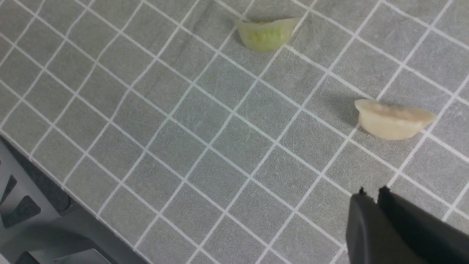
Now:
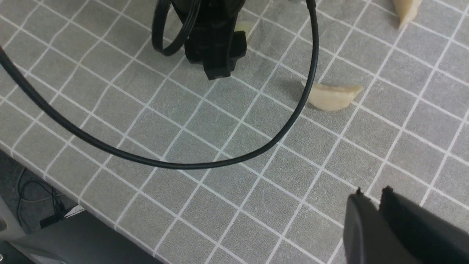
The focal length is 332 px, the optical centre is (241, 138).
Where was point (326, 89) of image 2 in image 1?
[387, 115]
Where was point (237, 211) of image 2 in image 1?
[265, 250]
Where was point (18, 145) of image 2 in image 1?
[36, 151]
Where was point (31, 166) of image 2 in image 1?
[49, 174]
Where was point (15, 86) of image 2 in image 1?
[32, 83]
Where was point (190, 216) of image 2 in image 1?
[212, 248]
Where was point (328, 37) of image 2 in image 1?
[395, 40]
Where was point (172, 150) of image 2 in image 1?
[195, 170]
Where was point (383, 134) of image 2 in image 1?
[454, 173]
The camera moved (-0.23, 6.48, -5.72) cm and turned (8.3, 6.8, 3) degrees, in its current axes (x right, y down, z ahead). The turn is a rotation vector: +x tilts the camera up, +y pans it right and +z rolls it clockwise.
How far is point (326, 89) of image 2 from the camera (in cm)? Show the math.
Same point in image 1: (387, 115)
Lens distortion: small
Corrected for the turn = (387, 115) rotated by (-8.3, -6.8, -3) degrees = (342, 157)
Disparity in y = 157 - 89 = 68 px
Pixels from centre = 157 - 138 = 19 px
Depth = (focal length * move down - pixels from centre * move ahead) / disparity = (332 * 6.48 - 19 * (-5.72)) / 68 = (2151.36 - (-108.68)) / 68 = 2260.04 / 68 = 33.2 cm
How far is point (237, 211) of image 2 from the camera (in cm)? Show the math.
Same point in image 1: (265, 250)
Lens distortion: small
Corrected for the turn = (265, 250) rotated by (-8.3, -6.8, -3) degrees = (233, 306)
Disparity in y = 306 - 211 = 95 px
Pixels from centre = 306 - 138 = 168 px
Depth = (focal length * move down - pixels from centre * move ahead) / disparity = (332 * 6.48 - 168 * (-5.72)) / 95 = (2151.36 - (-960.96)) / 95 = 3112.32 / 95 = 32.8 cm
